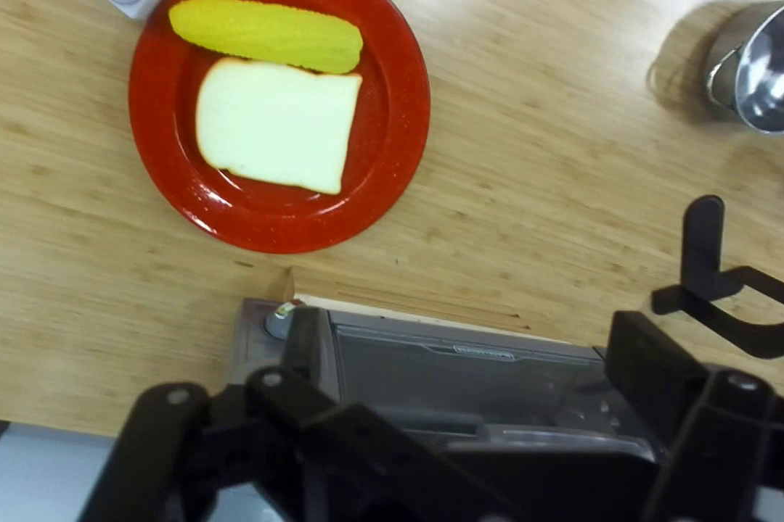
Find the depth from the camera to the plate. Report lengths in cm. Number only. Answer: 50.3
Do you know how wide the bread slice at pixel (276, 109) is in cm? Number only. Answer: 13.1
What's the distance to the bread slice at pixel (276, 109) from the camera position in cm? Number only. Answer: 45.5
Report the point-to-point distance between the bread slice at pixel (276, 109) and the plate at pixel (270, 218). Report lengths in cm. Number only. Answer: 10.2
